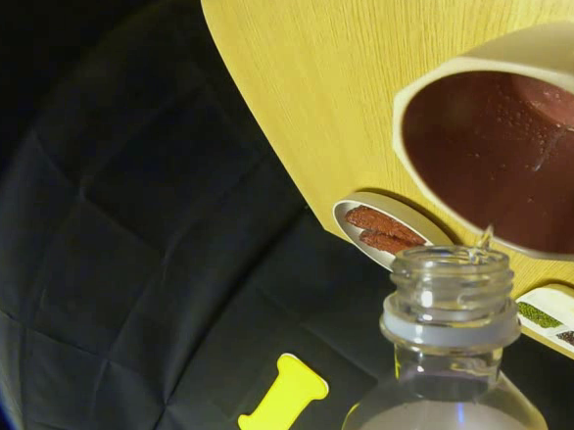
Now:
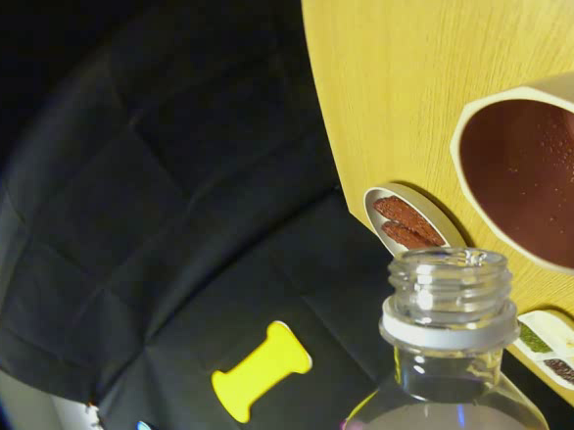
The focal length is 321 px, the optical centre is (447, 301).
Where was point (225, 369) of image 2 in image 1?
[248, 411]
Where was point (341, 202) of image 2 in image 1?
[314, 221]
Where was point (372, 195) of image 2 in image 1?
[341, 208]
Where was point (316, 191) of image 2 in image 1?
[287, 215]
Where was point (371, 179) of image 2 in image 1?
[336, 193]
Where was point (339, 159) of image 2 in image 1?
[298, 179]
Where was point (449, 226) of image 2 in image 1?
[428, 225]
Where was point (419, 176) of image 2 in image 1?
[383, 180]
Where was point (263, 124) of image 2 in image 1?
[214, 163]
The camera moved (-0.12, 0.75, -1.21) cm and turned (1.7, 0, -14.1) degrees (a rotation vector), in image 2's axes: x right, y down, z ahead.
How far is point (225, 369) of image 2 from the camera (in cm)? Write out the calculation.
Same point in image 1: (248, 411)
Lens distortion: too large to triangulate
Depth by eye ≈ 67.6 cm
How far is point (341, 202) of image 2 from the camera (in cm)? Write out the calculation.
Same point in image 1: (314, 221)
Lens distortion: too large to triangulate
Depth by eye ≈ 87.5 cm
